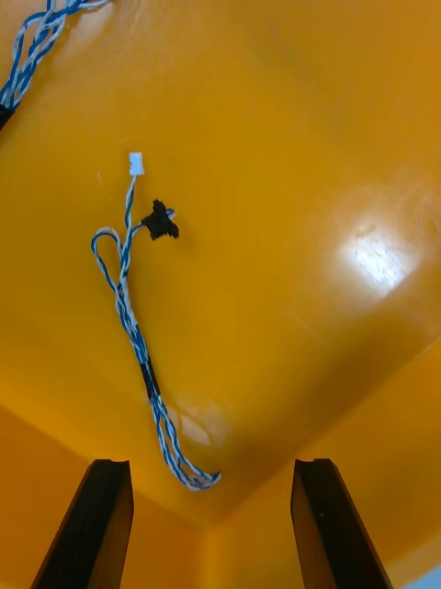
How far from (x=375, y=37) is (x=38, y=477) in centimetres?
23.5

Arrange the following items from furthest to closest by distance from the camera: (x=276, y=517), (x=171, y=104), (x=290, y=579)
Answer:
(x=276, y=517) → (x=290, y=579) → (x=171, y=104)

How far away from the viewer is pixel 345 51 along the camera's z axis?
0.433 feet

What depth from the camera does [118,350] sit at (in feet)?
0.57

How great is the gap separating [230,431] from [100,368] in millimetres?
74

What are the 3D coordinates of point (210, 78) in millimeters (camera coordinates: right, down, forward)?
(-1, -80, 134)

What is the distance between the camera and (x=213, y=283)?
162 mm

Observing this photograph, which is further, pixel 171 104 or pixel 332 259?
pixel 332 259

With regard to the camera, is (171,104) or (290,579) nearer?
(171,104)

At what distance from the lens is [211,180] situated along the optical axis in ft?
0.48

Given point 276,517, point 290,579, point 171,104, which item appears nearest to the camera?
point 171,104

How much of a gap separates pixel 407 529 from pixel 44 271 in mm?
179

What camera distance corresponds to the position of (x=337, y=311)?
0.17 meters

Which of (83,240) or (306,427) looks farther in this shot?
(306,427)

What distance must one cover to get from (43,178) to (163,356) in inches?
3.66

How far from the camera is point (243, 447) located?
19.3cm

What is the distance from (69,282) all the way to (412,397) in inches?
6.45

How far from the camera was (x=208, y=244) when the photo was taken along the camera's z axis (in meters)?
0.16

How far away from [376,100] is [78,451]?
215mm

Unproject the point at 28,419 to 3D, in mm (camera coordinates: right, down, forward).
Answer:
(-95, 64, 186)

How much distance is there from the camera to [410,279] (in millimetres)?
162

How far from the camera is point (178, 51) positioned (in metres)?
0.13

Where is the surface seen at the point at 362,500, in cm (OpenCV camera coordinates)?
(6.4, 8.8, 15.4)
